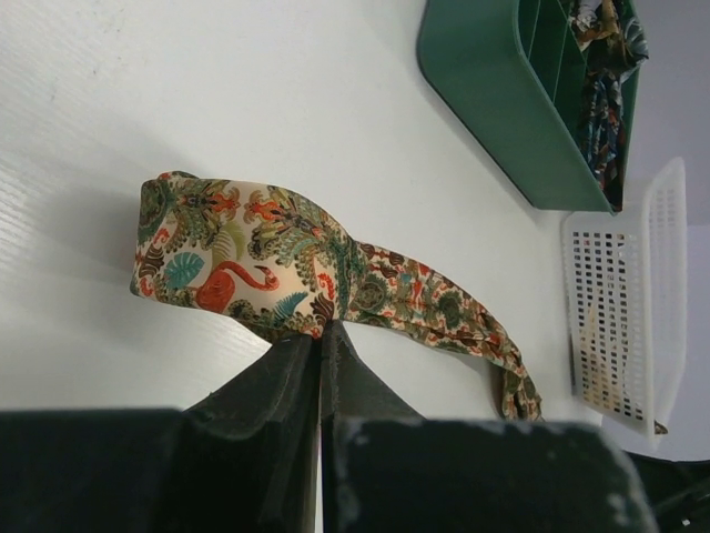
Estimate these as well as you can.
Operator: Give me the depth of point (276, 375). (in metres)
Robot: About 0.094 metres.
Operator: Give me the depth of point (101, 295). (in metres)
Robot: About 0.204 metres.
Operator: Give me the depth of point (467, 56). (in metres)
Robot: About 0.348 metres.
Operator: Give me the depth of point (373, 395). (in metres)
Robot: About 0.086 metres.
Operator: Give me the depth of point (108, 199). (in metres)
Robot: About 0.205 metres.
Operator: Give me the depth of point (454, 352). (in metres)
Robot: About 0.438 metres.
